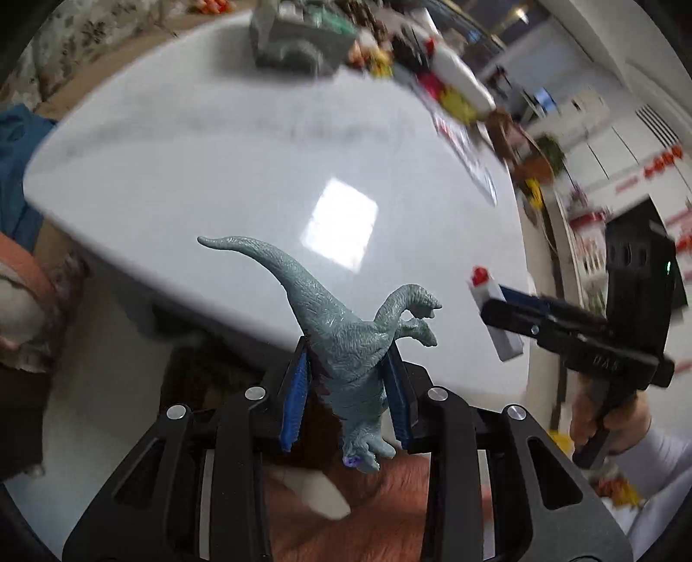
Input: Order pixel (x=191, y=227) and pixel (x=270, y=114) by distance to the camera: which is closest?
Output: pixel (x=191, y=227)
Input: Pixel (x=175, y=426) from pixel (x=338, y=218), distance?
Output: Around 234 millimeters, point to point.
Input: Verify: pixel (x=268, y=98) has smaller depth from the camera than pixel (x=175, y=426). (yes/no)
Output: no
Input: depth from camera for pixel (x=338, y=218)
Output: Depth: 260 millimeters.
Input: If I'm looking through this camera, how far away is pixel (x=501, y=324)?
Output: Estimated at 141 millimeters.
